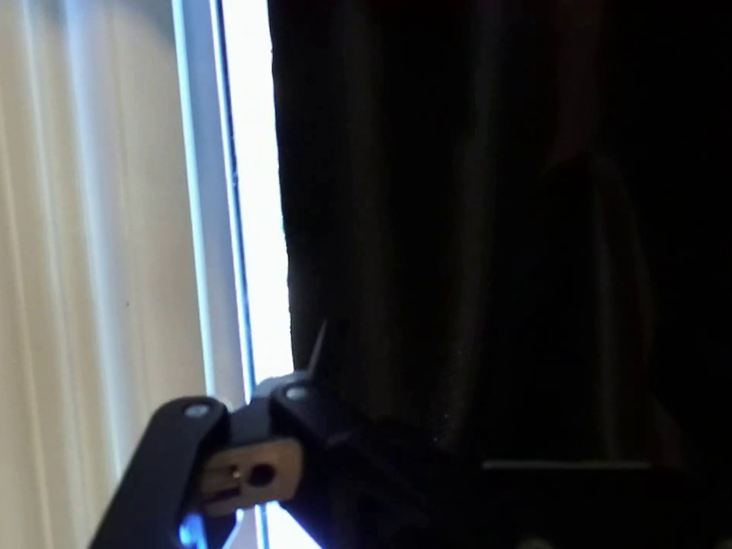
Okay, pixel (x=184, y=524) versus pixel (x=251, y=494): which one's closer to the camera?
Pixel (x=184, y=524).
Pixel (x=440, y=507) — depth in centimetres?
7.6cm.
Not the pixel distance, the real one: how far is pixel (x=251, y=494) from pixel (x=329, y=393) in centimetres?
2.5cm.
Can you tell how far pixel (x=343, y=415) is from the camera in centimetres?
10.7cm.
